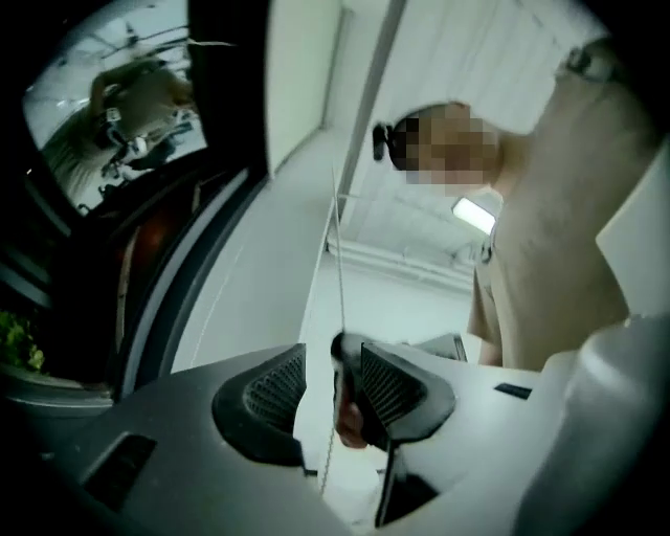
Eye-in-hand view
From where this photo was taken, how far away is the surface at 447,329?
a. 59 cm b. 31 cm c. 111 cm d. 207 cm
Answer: d
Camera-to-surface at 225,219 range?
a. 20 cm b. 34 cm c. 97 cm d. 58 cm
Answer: b
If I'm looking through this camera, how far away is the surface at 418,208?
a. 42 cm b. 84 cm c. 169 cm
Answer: c
